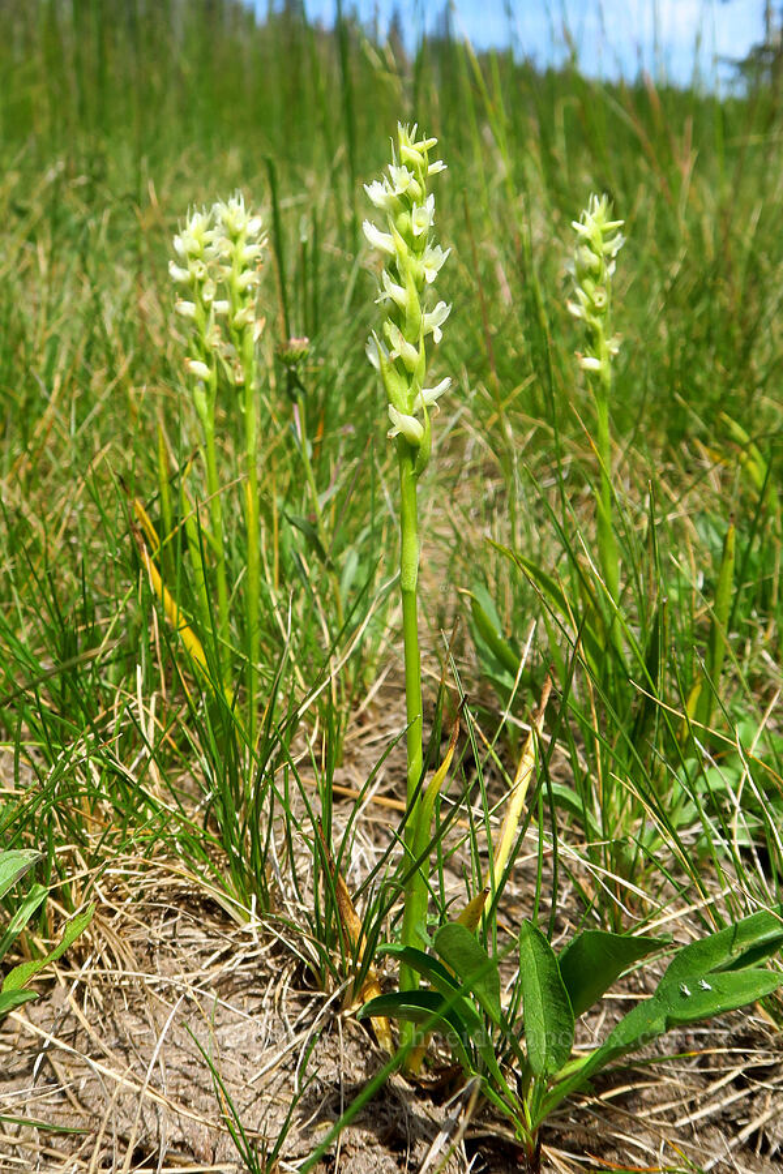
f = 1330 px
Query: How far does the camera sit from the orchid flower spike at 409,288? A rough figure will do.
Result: It's 29 cm away.
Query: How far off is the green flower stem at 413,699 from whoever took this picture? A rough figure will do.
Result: Roughly 30 cm.
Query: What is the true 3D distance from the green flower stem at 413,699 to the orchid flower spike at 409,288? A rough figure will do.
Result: Straight line: 9 cm.
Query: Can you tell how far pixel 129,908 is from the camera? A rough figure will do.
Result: Looks like 36 cm.
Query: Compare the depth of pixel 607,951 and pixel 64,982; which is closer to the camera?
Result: Looks like pixel 607,951.
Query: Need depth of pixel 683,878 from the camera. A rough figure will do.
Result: It's about 39 cm away.
